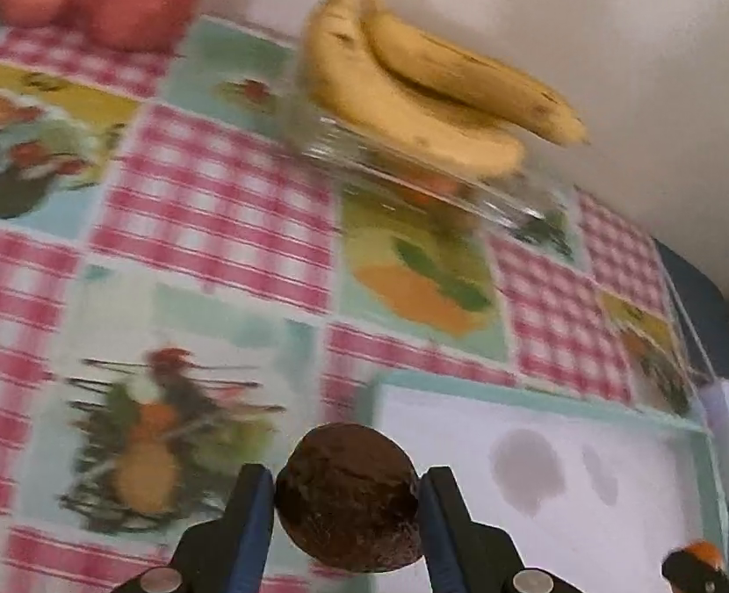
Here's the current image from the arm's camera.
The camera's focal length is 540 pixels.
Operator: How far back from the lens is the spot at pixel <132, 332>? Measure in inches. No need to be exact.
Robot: 8in
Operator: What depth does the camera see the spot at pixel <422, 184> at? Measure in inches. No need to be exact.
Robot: 12in
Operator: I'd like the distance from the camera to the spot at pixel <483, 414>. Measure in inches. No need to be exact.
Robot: 10in
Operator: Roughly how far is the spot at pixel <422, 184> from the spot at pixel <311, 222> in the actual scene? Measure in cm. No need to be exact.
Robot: 6cm
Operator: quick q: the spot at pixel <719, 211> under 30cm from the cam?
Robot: Nope
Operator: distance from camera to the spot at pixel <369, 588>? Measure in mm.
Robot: 173mm
